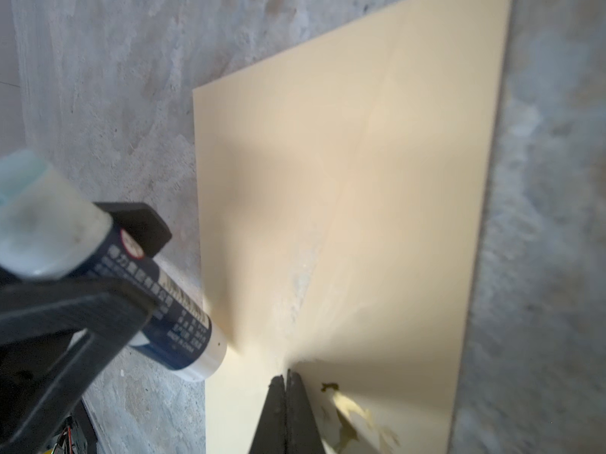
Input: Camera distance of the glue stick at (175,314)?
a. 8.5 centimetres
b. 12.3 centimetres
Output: a
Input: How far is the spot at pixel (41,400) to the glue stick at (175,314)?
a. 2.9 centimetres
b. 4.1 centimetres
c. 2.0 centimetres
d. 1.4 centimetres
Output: b
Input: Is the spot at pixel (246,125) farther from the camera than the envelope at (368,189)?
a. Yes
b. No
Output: a
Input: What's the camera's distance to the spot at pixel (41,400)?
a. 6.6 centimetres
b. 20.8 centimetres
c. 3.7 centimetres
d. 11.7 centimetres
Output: a
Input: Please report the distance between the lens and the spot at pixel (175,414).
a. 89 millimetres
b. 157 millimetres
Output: b
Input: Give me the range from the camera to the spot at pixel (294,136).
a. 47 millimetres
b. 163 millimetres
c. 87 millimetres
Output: c
